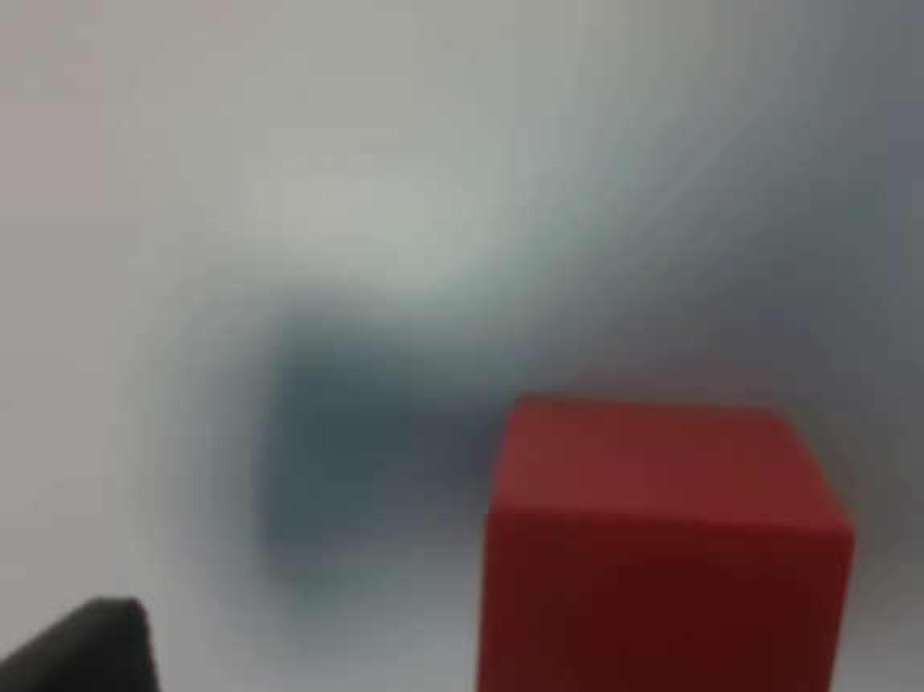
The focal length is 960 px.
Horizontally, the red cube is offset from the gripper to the right.
